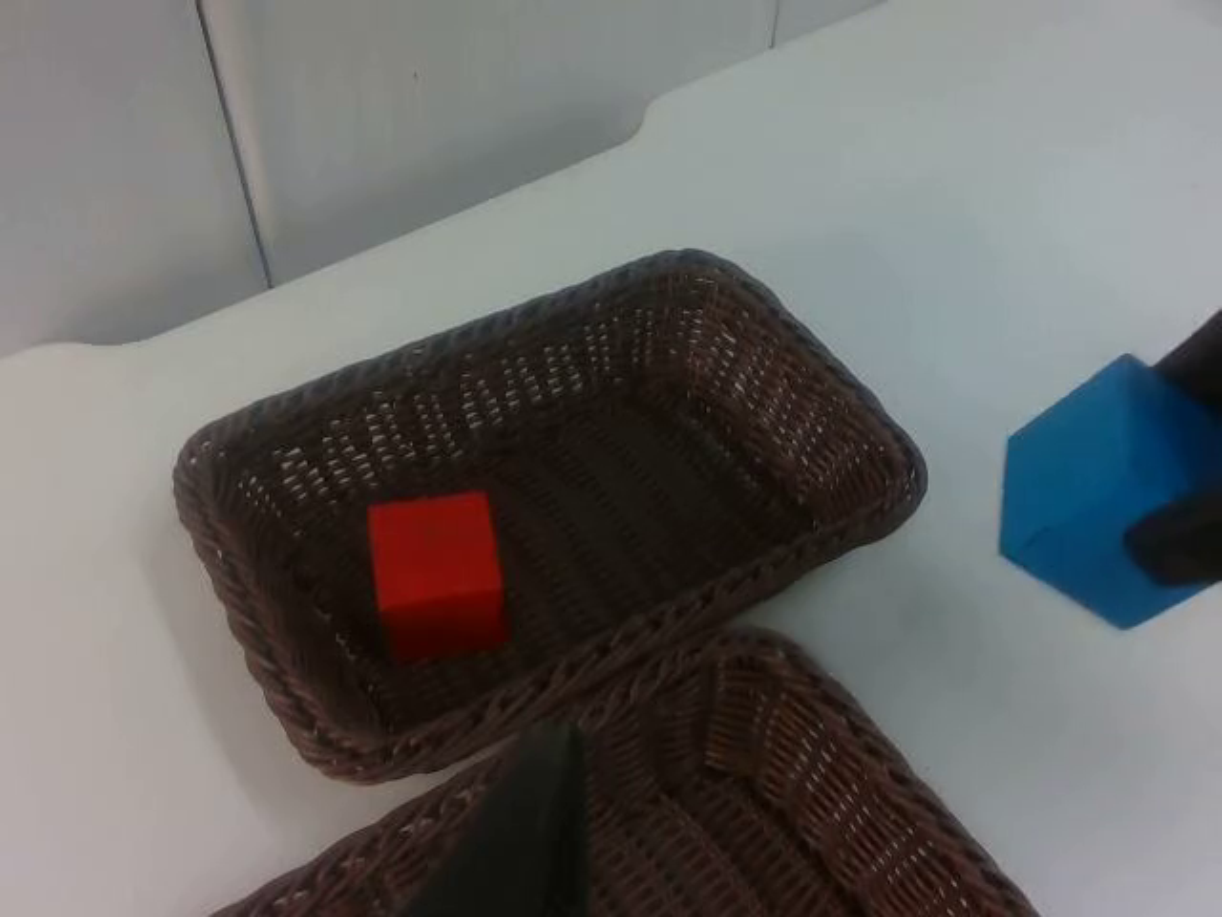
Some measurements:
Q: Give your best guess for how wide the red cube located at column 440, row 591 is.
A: around 50 mm
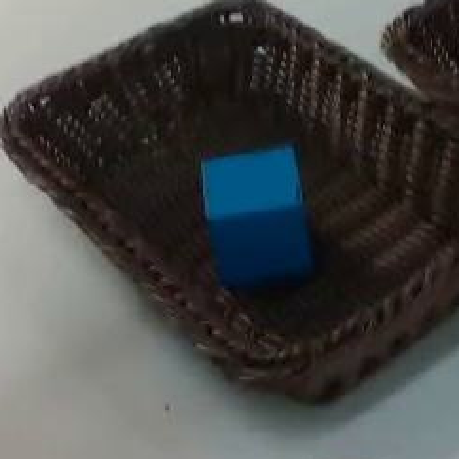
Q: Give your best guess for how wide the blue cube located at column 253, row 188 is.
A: around 48 mm
